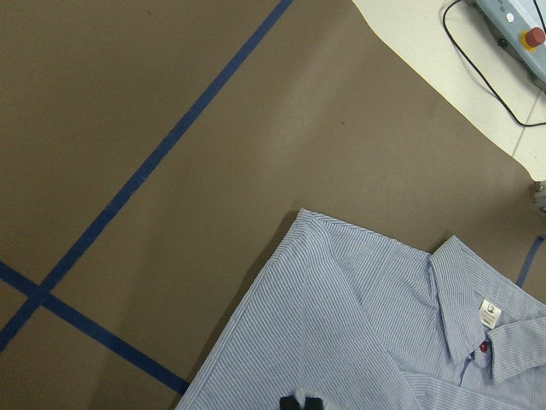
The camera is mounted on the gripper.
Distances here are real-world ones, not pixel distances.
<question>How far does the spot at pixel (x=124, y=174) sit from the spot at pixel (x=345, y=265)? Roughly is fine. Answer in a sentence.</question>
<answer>The distance of the spot at pixel (x=345, y=265) from the spot at pixel (x=124, y=174) is about 8 inches.</answer>
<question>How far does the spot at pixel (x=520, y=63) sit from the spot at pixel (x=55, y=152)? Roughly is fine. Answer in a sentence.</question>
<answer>The distance of the spot at pixel (x=55, y=152) from the spot at pixel (x=520, y=63) is about 29 inches.</answer>
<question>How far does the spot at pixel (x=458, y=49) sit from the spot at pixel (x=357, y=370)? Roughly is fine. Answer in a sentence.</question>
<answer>The distance of the spot at pixel (x=357, y=370) from the spot at pixel (x=458, y=49) is about 21 inches.</answer>
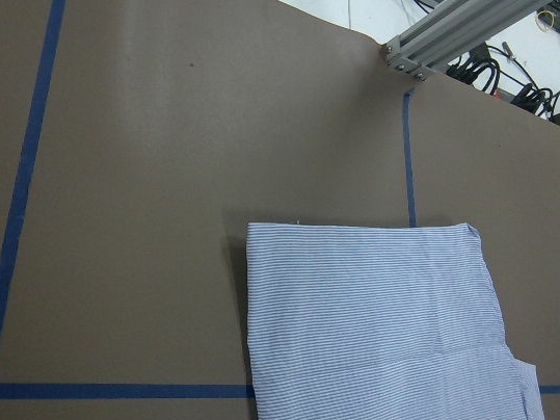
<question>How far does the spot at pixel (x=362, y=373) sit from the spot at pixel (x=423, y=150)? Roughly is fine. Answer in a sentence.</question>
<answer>The distance of the spot at pixel (x=423, y=150) from the spot at pixel (x=362, y=373) is about 11 inches.</answer>
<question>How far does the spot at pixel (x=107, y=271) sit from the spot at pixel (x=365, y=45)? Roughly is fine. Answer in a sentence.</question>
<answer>The distance of the spot at pixel (x=365, y=45) from the spot at pixel (x=107, y=271) is about 16 inches.</answer>
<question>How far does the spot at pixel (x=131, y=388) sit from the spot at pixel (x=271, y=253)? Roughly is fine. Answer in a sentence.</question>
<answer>The distance of the spot at pixel (x=271, y=253) from the spot at pixel (x=131, y=388) is about 6 inches.</answer>
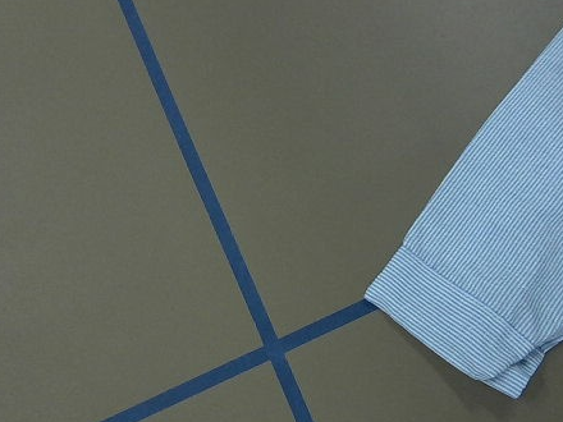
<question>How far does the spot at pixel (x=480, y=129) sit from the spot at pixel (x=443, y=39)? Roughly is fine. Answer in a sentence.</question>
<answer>The distance of the spot at pixel (x=443, y=39) from the spot at pixel (x=480, y=129) is about 3 inches.</answer>
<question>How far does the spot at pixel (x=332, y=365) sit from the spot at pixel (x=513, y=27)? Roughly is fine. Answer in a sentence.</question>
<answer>The distance of the spot at pixel (x=513, y=27) from the spot at pixel (x=332, y=365) is about 11 inches.</answer>
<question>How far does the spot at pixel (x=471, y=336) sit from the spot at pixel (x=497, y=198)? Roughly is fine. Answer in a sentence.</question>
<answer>The distance of the spot at pixel (x=497, y=198) from the spot at pixel (x=471, y=336) is about 4 inches.</answer>
